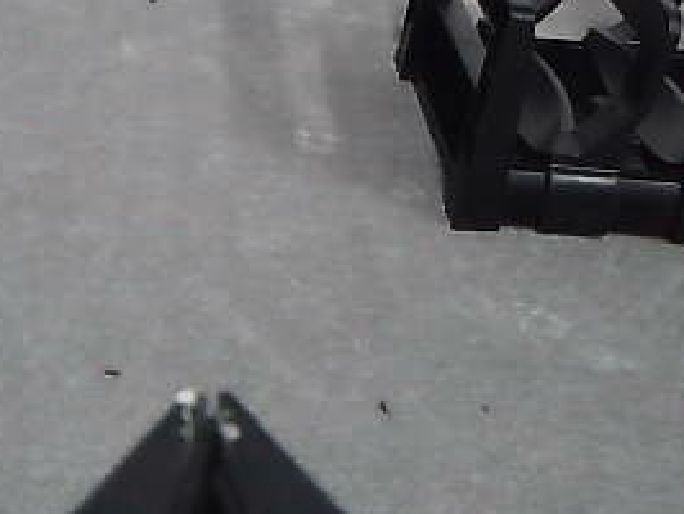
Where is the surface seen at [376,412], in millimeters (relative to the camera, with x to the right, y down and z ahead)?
(9, 41, 316)

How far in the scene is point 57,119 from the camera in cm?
40.5

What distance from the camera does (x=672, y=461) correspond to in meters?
0.32

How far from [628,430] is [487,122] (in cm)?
10.7

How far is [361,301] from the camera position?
0.35 meters

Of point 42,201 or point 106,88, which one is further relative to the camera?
point 106,88

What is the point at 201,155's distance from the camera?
1.322 feet

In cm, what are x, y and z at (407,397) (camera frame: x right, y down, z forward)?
(1.7, 3.8, 32.3)

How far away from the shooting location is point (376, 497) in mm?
292

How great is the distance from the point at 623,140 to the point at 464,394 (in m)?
0.12

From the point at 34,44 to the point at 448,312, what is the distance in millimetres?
203

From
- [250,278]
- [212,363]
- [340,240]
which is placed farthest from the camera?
[340,240]

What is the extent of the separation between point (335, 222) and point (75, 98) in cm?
11.2

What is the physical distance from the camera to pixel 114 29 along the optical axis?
0.47m

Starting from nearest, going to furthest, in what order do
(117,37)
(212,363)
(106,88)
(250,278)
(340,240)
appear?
1. (212,363)
2. (250,278)
3. (340,240)
4. (106,88)
5. (117,37)

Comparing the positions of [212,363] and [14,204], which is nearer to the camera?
[212,363]

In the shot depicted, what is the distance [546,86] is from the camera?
0.42 m

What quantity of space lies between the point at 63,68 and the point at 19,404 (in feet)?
0.60

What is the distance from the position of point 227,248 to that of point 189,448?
9.87 inches

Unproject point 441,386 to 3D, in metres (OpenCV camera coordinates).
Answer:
(0.027, 0.036, 0.329)

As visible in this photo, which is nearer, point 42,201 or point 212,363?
point 212,363

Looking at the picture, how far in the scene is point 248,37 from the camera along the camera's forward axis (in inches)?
19.06

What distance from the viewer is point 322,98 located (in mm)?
451
